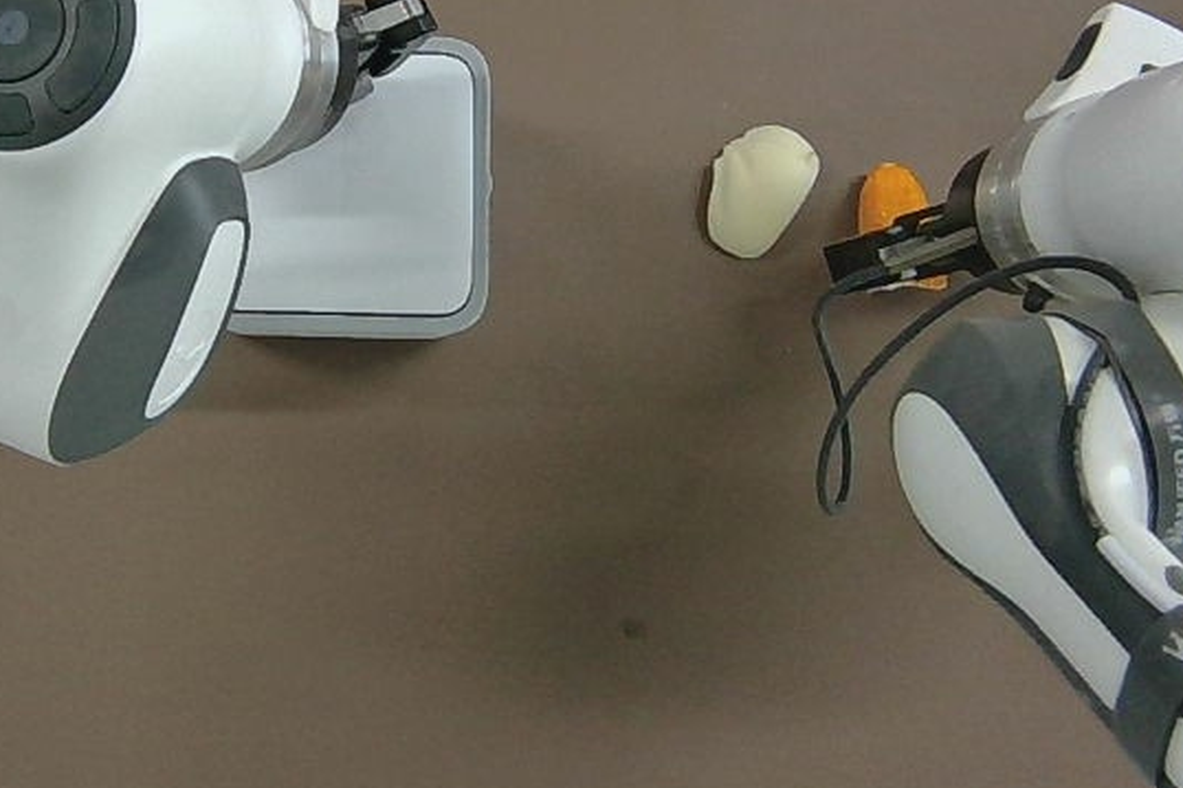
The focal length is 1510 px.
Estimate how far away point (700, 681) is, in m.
0.849
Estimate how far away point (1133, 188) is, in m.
0.546
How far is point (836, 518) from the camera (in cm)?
85.1
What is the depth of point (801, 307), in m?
0.875
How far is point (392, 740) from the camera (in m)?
0.843
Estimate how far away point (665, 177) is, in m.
0.886
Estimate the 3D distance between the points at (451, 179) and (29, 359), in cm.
34.0
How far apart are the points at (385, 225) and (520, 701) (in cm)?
29.3
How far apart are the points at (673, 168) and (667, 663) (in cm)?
28.3
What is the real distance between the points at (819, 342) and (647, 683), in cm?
21.5
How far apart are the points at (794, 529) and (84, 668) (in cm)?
41.0
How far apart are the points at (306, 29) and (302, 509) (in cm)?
39.9
